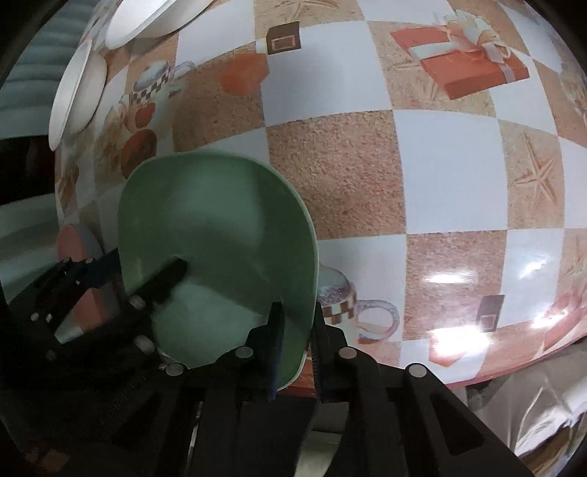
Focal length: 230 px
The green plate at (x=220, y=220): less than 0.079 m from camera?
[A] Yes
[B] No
[B] No
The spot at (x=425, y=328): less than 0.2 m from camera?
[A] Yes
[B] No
[A] Yes
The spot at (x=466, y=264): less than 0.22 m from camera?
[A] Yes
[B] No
[A] Yes
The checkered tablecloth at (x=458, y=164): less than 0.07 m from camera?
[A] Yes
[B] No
[B] No
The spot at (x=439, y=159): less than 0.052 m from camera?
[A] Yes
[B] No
[B] No
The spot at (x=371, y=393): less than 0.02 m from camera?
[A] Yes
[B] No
[B] No
